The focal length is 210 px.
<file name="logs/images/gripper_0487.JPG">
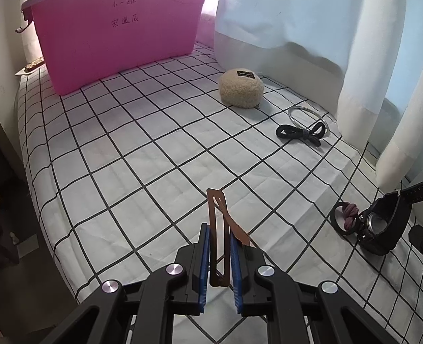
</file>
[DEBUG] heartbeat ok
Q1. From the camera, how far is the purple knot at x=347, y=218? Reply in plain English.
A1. 184 millimeters.

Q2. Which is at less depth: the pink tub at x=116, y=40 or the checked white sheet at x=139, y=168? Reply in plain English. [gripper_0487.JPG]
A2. I'd say the checked white sheet.

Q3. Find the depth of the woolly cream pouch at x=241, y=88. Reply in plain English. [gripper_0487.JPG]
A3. It's about 261 millimeters away.

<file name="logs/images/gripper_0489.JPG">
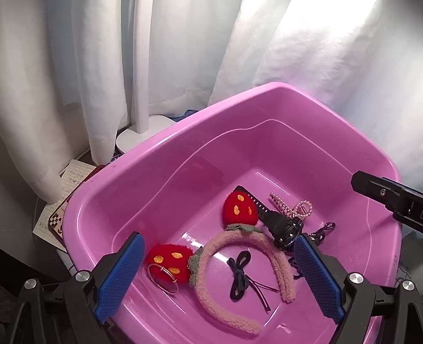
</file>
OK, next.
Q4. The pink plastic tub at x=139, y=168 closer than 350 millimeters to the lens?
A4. Yes

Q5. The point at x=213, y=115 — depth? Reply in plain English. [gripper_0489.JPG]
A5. It's roughly 211 millimeters from the lens.

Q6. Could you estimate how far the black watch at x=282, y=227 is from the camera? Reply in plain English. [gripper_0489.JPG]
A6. 276 millimeters or so.

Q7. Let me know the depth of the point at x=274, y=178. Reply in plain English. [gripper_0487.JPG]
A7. About 211 millimeters.

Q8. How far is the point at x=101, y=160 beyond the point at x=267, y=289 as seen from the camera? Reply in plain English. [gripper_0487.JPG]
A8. The point at x=101, y=160 sits 132 millimeters further back.

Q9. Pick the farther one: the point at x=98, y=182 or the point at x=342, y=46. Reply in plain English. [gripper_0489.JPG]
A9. It would be the point at x=342, y=46.

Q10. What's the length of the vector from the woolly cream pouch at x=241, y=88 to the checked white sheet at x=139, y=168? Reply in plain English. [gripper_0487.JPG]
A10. It comes to 168 millimeters.

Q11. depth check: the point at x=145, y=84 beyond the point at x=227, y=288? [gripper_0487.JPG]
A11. Yes

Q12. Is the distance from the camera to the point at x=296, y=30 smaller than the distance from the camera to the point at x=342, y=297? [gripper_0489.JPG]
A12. No

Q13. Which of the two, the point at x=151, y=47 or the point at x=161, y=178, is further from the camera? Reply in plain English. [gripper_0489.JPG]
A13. The farther one is the point at x=151, y=47.

